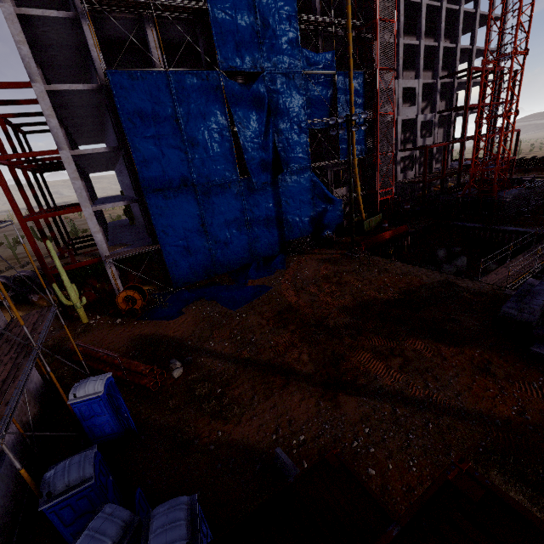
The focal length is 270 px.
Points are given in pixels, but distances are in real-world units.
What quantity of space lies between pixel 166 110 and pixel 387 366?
72.3ft

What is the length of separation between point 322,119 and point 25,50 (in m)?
23.0

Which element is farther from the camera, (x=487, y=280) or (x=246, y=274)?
(x=246, y=274)

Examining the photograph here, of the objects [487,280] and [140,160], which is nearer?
[487,280]

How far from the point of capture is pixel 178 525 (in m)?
5.50

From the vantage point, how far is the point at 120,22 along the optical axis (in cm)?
1916

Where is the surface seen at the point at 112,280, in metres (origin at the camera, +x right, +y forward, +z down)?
(-13.21, 22.55, 0.67)

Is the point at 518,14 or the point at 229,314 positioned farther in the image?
the point at 518,14

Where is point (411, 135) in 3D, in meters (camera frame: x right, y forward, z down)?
(21.74, 42.28, -21.21)

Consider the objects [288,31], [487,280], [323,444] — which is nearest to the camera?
[323,444]

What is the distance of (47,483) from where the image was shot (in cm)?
679

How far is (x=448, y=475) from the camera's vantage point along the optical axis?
10.4ft

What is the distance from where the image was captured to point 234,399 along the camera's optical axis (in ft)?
37.5

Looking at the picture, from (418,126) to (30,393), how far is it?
46122mm

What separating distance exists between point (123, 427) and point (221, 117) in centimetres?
2183

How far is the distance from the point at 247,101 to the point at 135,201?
12338mm

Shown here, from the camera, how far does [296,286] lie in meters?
20.7

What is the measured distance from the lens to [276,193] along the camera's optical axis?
26.3 m

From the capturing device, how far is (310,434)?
31.0 feet

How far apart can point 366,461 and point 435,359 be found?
5.76m

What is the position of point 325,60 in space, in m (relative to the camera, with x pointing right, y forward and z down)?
(4.95, 25.33, -19.67)

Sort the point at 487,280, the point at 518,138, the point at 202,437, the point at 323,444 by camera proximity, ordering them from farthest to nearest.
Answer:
1. the point at 518,138
2. the point at 487,280
3. the point at 202,437
4. the point at 323,444

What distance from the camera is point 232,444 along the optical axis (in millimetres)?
9578
